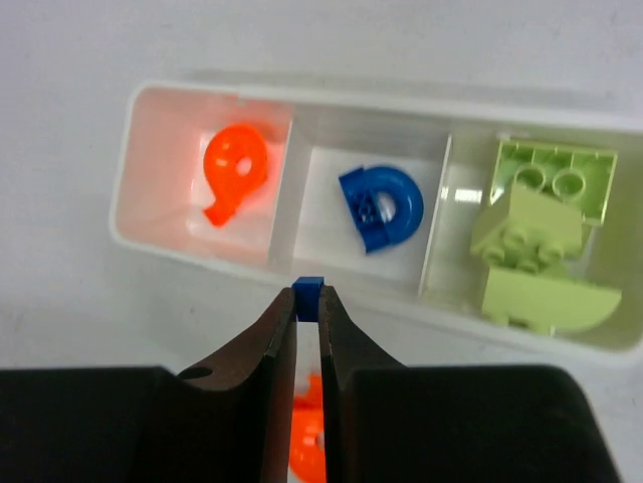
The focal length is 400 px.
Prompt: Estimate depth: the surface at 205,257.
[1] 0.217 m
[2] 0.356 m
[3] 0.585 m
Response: 1

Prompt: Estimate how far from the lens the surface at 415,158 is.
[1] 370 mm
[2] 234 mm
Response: 2

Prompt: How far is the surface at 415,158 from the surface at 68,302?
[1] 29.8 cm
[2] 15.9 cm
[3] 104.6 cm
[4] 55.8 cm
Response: 1

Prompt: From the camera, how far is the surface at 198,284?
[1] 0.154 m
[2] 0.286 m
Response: 2

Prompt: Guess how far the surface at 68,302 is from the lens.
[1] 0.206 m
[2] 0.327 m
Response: 2

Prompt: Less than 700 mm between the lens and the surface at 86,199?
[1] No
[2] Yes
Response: 2

